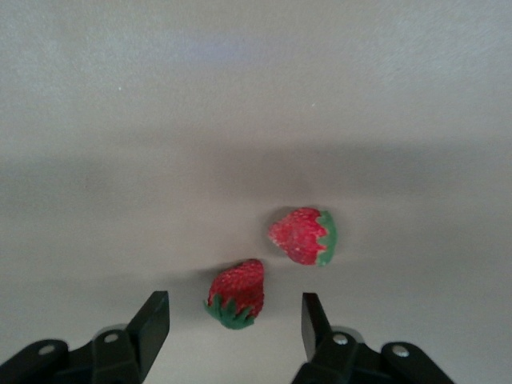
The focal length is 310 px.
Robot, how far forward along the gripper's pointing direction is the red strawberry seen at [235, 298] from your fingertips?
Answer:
Moving straight along its axis, the tool tip reaches the level of the red strawberry seen at [235, 298] after 5 mm.
